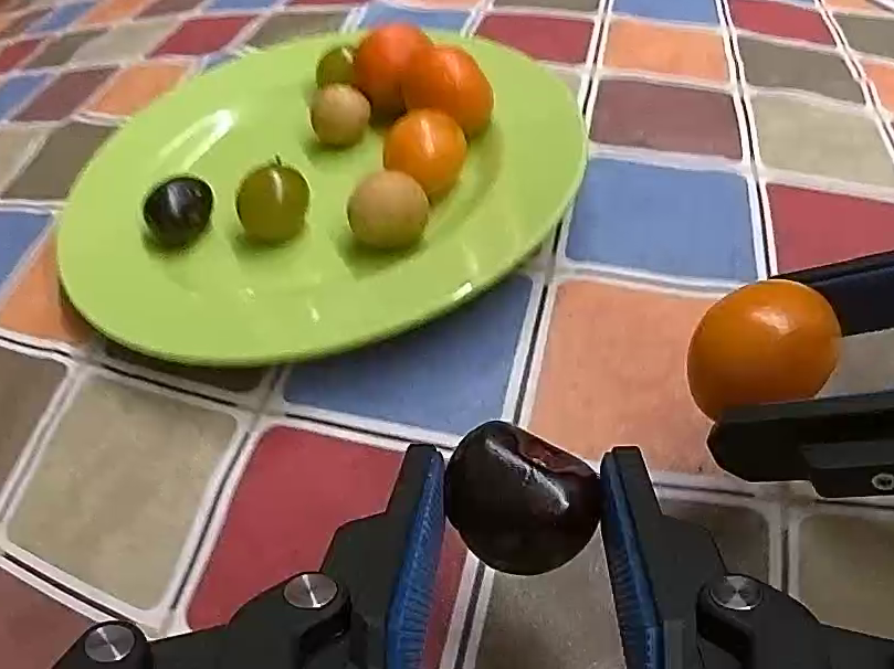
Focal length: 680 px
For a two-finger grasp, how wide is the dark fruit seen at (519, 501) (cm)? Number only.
2.9
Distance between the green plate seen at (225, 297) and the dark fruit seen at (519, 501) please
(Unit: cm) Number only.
14.7
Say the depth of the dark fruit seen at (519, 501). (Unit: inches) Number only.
4.5
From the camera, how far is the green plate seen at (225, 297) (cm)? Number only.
21.6
